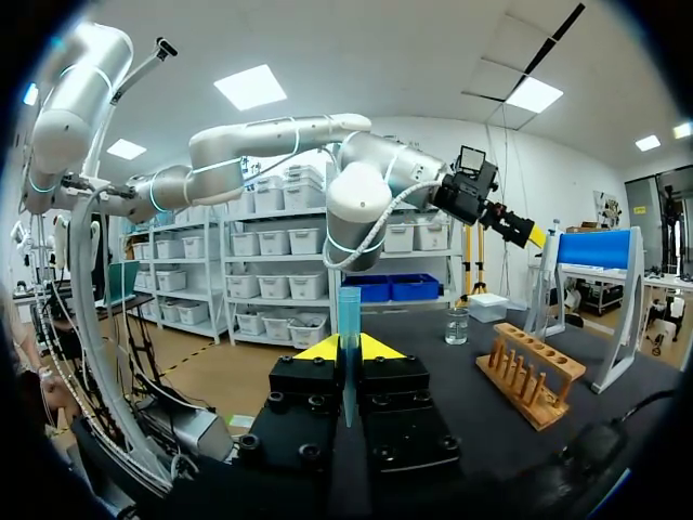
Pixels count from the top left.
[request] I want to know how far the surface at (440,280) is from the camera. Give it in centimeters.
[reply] About 242.4 cm.
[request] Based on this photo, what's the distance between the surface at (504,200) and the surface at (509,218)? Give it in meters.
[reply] About 2.710 m.
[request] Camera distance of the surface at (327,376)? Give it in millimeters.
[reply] About 78 mm.
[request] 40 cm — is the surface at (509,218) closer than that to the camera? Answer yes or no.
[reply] Yes.
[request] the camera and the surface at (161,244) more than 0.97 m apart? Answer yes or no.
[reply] Yes.
